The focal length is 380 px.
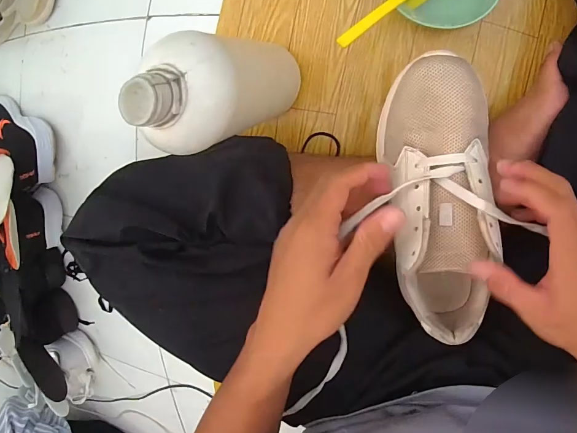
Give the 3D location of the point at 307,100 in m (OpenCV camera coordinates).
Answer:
(0.016, -0.127, 0.402)

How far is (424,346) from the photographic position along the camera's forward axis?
0.323 m

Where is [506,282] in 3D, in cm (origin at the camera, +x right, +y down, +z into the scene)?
(14.2, 4.4, 21.7)

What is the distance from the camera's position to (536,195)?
0.658 feet

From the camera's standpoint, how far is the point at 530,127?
0.918 ft

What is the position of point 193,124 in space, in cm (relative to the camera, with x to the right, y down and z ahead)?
(-6.2, -5.7, 22.8)

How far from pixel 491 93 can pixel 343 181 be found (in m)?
0.212

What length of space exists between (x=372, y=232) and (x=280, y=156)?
15.0cm

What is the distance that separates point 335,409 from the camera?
1.161 ft

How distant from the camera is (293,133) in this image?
0.417 metres

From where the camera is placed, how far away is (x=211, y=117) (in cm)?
23.1

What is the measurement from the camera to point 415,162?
0.920ft

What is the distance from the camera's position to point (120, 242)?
0.303 metres

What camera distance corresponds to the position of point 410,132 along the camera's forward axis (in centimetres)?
28.7
